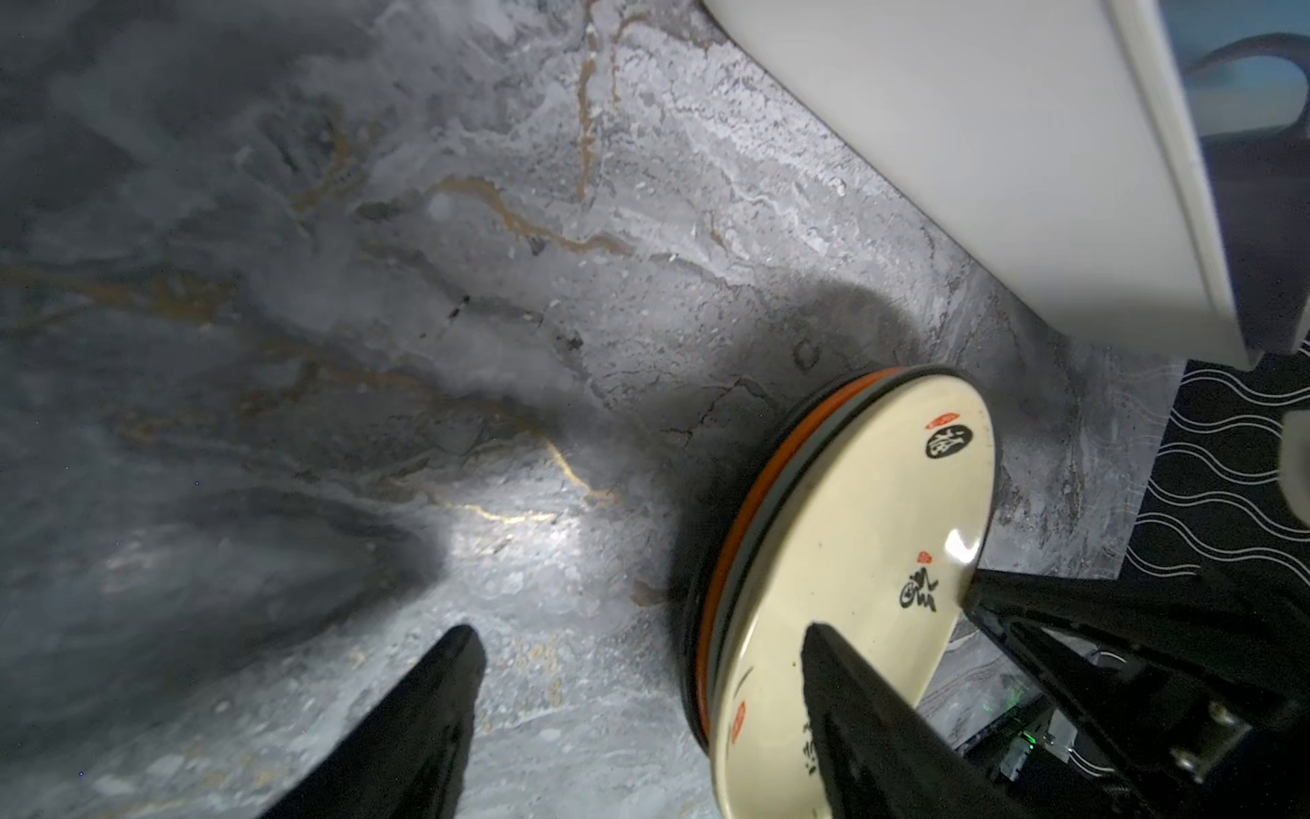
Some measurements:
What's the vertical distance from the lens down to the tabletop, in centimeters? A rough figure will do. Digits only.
11

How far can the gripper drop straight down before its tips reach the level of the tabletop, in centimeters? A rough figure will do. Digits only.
4

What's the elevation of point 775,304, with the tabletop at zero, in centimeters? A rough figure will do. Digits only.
0

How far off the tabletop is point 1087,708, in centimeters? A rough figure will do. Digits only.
8

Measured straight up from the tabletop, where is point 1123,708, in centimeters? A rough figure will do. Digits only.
8

